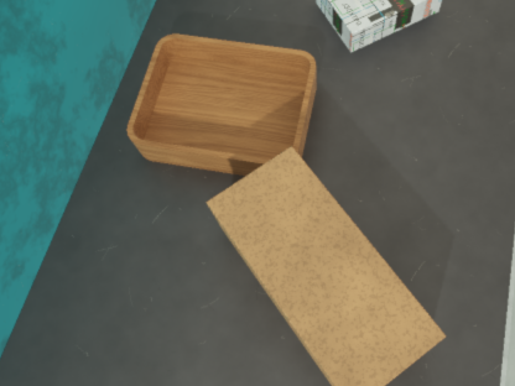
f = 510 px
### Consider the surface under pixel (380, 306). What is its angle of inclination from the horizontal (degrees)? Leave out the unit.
0

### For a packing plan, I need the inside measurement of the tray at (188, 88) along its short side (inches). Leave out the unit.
6.2

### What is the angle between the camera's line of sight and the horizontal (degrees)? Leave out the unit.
67

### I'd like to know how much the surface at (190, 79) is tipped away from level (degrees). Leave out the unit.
0

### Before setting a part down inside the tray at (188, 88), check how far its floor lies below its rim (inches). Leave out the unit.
1.6

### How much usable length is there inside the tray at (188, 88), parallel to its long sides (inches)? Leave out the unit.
8.1

